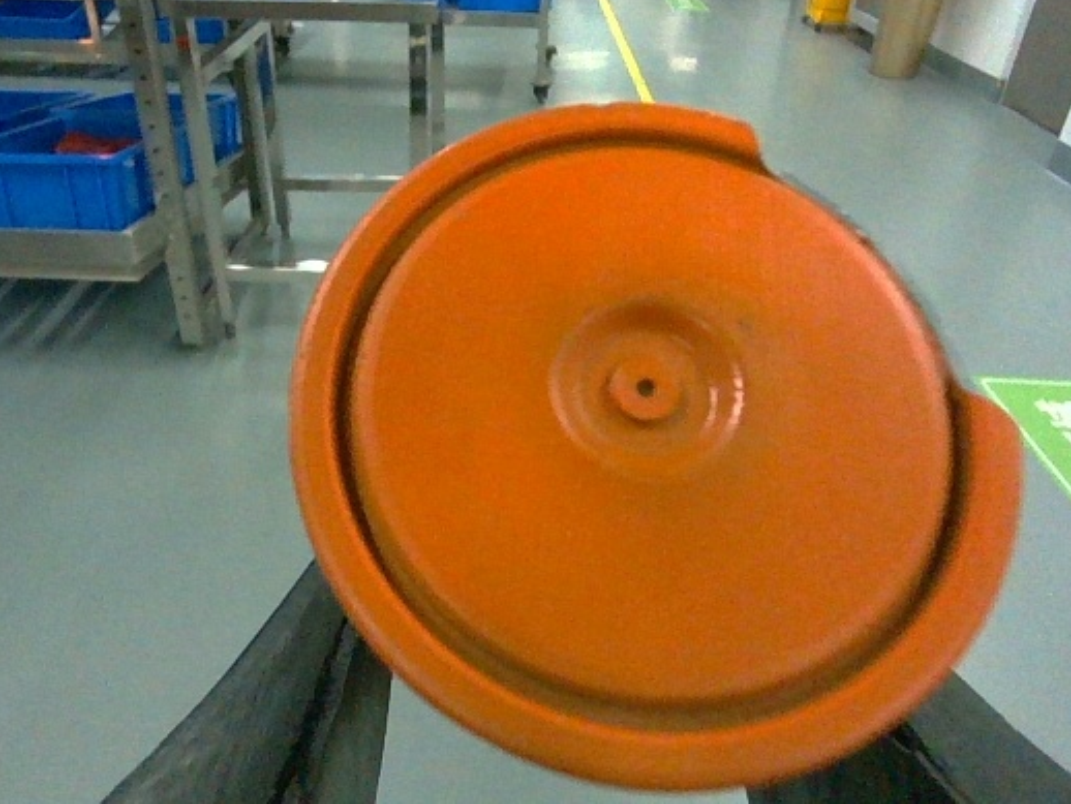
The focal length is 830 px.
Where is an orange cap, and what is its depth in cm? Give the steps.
Pixel: (606, 275)
Edge pixels: (380, 205), (897, 722)
Size in pixels = sqrt((897 - 380)^2 + (722 - 205)^2) = 731 px
Physical size ≈ 5.7 cm
Distance = focal length * physical size / size in pixels = 830 * 5.7 / 731 = 6.5 cm
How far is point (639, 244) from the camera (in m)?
0.07
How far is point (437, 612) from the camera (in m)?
0.07
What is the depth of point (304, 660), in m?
0.07
